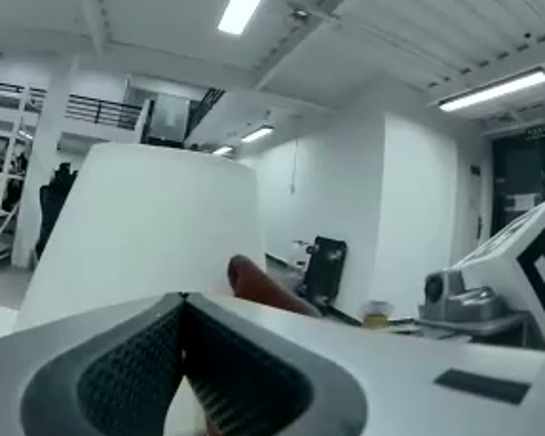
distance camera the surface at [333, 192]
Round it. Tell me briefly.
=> The camera is 3.7m from the surface at [333, 192].
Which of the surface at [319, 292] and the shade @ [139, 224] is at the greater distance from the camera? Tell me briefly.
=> The surface at [319, 292] is further.
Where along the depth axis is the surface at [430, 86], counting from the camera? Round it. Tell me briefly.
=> It's about 3.2m away.
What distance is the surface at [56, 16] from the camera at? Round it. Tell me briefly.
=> I'd say 1.9m.
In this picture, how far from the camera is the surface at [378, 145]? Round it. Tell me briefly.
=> It's roughly 3.1m from the lens.
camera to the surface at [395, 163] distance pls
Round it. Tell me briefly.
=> Roughly 3.1m.
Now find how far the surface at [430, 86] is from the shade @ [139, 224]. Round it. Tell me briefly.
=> The distance is about 3.9m.
